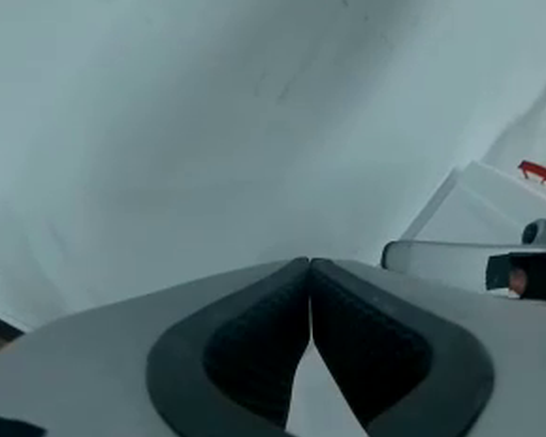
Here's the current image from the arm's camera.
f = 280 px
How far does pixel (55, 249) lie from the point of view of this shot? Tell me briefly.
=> The camera is separated from pixel (55, 249) by 40.5 cm.
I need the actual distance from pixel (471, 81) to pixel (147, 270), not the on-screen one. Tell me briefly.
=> distance from pixel (471, 81) to pixel (147, 270) is roughly 58.9 cm
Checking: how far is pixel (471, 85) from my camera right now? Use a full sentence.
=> Relative to the camera, pixel (471, 85) sits at a depth of 34.9 cm.
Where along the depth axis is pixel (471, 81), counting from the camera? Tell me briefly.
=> The distance between the lens and pixel (471, 81) is 34.5 cm.
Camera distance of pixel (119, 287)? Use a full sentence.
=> Seen from the camera, pixel (119, 287) lies at a depth of 46.2 cm.
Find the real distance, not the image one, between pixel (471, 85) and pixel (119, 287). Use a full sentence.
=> The segment joining pixel (471, 85) and pixel (119, 287) has a length of 65.4 cm.
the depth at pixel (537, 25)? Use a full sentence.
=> The distance between the camera and pixel (537, 25) comes out to 29.7 cm.
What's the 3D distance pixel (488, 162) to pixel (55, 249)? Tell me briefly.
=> Pixel (488, 162) and pixel (55, 249) sit about 72.9 cm from each other.
